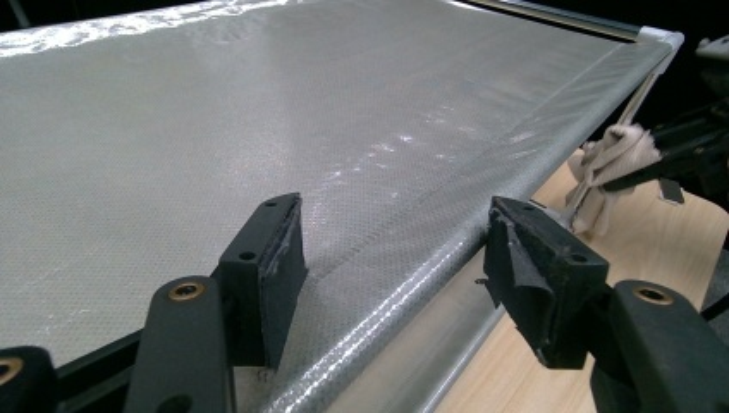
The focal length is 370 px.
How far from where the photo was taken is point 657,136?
0.33 m

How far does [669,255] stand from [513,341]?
0.21m

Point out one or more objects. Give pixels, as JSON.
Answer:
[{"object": "film", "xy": [258, 129]}]

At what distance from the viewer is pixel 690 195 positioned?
442 millimetres

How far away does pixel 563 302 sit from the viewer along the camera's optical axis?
0.07 m

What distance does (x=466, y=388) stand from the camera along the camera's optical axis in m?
0.26

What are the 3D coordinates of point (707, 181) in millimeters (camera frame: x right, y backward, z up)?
(269, -288, 19)

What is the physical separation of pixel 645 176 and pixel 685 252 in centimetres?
12.0

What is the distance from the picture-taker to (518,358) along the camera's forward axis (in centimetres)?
27.2

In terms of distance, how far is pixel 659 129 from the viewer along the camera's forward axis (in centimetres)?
33.5

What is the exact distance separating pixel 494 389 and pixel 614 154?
8.80 inches

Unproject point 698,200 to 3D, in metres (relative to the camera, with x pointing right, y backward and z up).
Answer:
(0.395, -0.433, 0.006)

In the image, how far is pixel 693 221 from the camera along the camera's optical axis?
0.41 metres

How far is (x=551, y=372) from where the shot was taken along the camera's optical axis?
0.27 metres

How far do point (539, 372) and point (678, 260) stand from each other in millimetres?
211
